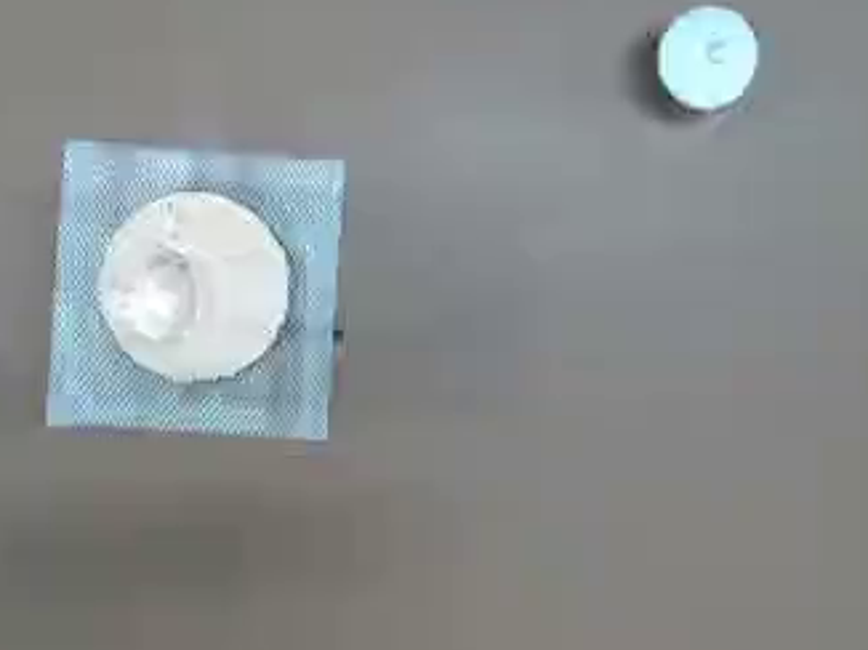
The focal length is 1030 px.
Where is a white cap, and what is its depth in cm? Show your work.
Location: (706, 51)
Edge pixels: (708, 6), (708, 110)
Size in pixels = 110 − 6 = 104 px
Actual size ≈ 5.2 cm
Depth = focal length × actual size ÷ size in pixels = 1030 × 5.2 ÷ 104 = 51.5 cm
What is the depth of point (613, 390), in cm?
58.5
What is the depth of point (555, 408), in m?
0.587
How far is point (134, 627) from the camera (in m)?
0.603
